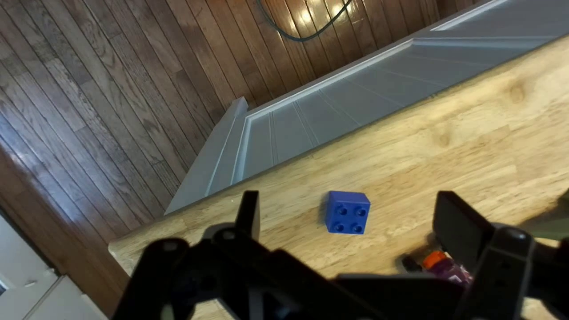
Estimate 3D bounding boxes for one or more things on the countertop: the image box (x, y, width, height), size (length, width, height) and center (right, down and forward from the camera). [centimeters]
blue toy block: [325, 191, 45, 43], [3.5, 3.3, 2.5], [5.1, 4.3, 28.0] cm

